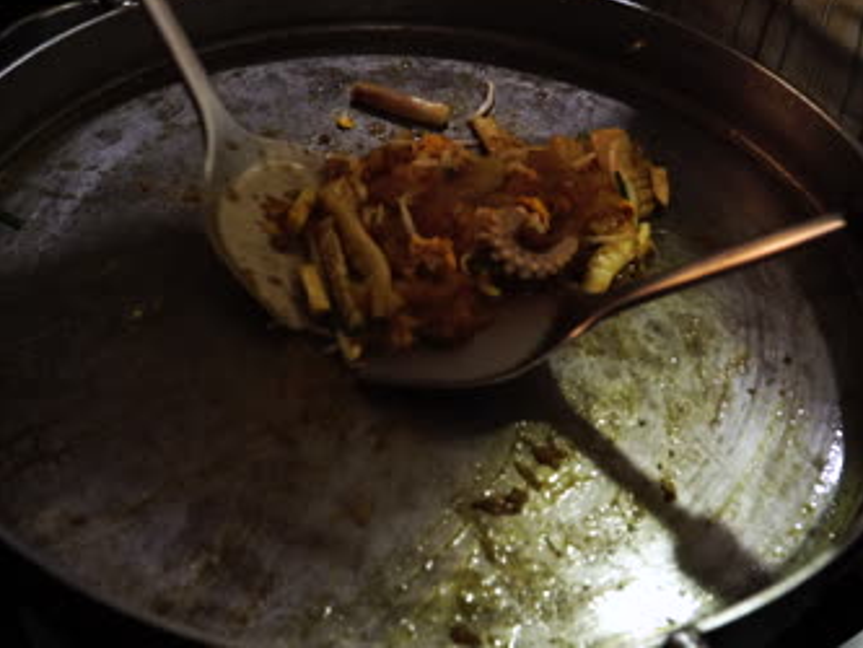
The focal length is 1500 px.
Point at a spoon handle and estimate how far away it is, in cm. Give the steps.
Position in the image: (713, 265)
Opposite edges: (571, 333), (843, 219)
Size in the image = sqrt((843 - 571)^2 + (333 - 219)^2) = 295 px
Actual size: about 13.0 cm
Distance = focal length * actual size / size in the image = 1500 * 13.0 / 295 = 66.1 cm
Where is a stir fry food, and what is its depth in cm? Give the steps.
Position in the image: (465, 231)
Opposite edges: (278, 247), (667, 185)
Size in the image = sqrt((667 - 278)^2 + (247 - 185)^2) = 394 px
Actual size: about 19.1 cm
Distance = focal length * actual size / size in the image = 1500 * 19.1 / 394 = 72.7 cm
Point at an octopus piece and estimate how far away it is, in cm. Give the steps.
Position in the image: (517, 252)
Opposite edges: (478, 219), (563, 268)
Size in the image = sqrt((563 - 478)^2 + (268 - 219)^2) = 98 px
Actual size: about 4.7 cm
Distance = focal length * actual size / size in the image = 1500 * 4.7 / 98 = 71.9 cm
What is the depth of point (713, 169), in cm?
80.4
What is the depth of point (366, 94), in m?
0.812
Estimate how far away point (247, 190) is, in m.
0.745
